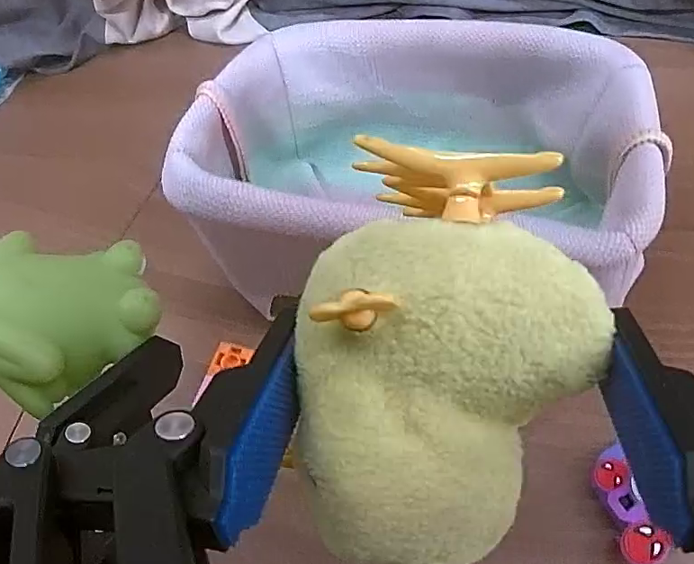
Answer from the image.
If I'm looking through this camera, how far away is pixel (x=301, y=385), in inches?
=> approximately 4.2 in
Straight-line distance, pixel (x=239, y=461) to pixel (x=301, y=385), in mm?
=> approximately 29 mm
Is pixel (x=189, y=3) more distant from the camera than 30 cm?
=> yes
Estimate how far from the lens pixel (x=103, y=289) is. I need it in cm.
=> approximately 15.1 cm
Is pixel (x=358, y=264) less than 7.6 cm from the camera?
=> no
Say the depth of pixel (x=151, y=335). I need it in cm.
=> approximately 15.9 cm
